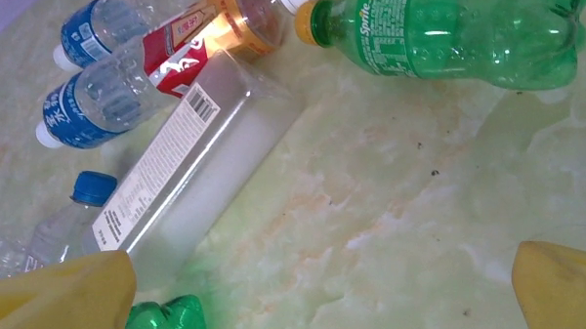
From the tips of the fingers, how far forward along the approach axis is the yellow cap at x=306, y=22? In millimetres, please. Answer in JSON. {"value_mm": 179}
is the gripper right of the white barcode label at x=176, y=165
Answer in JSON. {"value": true}
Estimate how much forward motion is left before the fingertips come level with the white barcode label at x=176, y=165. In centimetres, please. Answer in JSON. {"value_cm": 13.0}
